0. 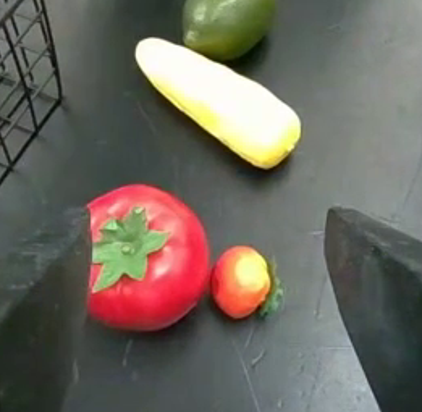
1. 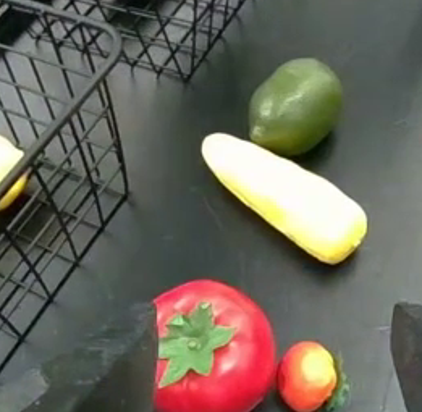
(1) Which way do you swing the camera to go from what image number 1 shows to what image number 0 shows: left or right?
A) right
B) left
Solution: A)
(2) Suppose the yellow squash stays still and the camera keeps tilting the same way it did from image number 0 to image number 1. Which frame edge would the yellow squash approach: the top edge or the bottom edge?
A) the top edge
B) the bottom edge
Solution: B)
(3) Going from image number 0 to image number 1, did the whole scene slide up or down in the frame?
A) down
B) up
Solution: A)
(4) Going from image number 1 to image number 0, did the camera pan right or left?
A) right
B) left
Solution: A)
